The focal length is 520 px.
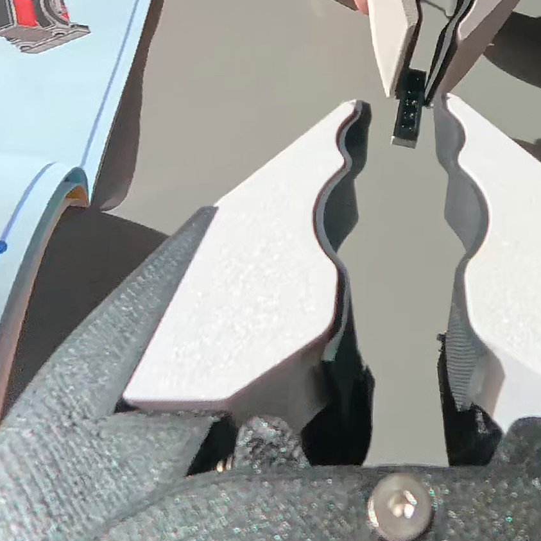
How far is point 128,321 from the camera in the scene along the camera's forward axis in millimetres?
84

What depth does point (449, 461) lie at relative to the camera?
6.52 inches

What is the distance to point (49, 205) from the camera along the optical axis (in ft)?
0.501

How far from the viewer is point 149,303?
86 mm

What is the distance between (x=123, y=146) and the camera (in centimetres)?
19.7

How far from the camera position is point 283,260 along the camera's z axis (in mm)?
87

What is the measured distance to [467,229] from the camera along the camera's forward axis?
3.96 inches

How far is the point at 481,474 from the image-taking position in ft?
0.181

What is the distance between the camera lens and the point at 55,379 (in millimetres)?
80
